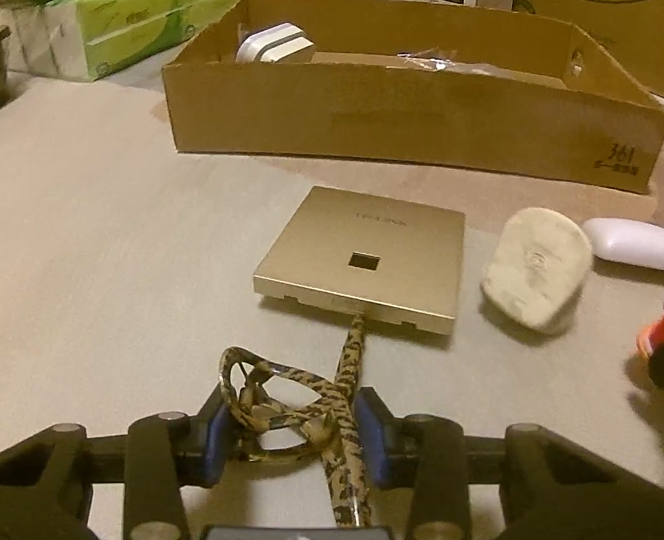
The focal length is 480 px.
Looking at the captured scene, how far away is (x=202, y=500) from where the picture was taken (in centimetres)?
14.8

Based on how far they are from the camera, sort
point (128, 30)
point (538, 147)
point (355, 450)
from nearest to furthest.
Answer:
1. point (355, 450)
2. point (538, 147)
3. point (128, 30)

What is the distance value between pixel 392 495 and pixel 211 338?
0.099 m

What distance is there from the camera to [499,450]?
9.6 centimetres

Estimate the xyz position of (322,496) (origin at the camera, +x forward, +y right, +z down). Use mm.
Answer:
(151, -2, 77)

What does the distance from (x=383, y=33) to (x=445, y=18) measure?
0.064 m

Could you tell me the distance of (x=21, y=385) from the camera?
175 mm

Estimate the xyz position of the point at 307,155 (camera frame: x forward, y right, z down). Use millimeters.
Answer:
(305, -15, -74)

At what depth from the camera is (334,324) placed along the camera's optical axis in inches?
8.16

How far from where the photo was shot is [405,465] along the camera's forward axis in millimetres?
98

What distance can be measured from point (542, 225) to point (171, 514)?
0.599ft

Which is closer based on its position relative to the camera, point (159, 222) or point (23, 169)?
point (159, 222)

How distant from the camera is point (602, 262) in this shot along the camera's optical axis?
23.8cm

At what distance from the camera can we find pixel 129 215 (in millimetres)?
261

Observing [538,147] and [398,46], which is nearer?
[538,147]

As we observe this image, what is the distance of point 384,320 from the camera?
19.5cm

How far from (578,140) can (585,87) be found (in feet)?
0.516
